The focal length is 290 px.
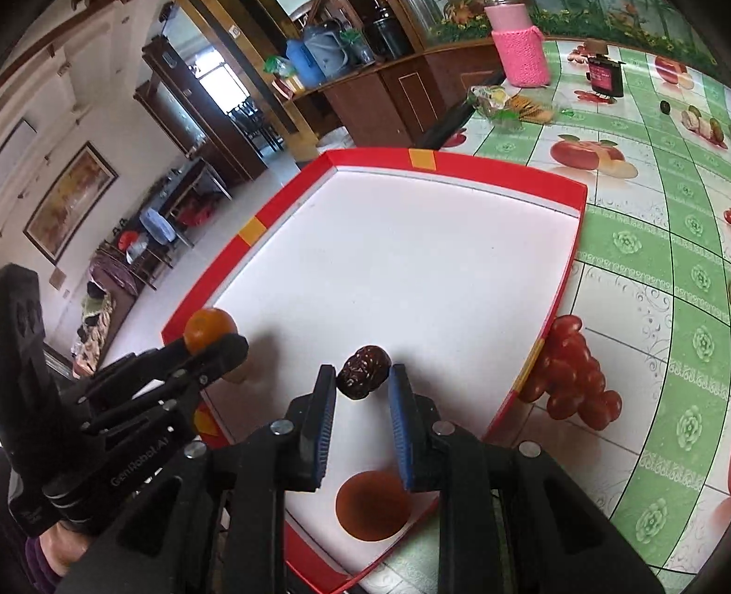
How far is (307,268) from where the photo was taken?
22.3cm

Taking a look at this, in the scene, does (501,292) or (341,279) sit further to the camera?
(341,279)

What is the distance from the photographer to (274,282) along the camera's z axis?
9.07 inches

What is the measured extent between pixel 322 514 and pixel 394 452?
5.3 centimetres

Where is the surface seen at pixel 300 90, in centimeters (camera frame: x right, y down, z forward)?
(-39.4, -129.0, 141.9)

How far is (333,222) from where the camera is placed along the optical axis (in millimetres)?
244

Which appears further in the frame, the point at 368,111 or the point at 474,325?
the point at 368,111

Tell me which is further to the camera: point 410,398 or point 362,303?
point 362,303

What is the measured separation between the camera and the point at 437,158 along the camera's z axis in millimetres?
205

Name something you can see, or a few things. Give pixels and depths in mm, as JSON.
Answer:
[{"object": "tray", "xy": [289, 196], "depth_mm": 274}, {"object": "dark red date", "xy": [363, 366], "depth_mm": 120}]

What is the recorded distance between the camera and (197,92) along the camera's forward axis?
2.288m

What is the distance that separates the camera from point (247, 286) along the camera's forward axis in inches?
9.60

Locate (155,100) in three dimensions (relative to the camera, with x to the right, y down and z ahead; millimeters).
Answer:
(-3160, -3012, 2677)

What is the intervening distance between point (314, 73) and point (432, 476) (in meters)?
1.756

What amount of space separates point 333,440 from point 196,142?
4.600 m

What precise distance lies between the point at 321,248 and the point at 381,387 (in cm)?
13.0

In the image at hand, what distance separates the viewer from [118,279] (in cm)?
276.9

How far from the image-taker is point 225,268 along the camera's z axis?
25.4 centimetres
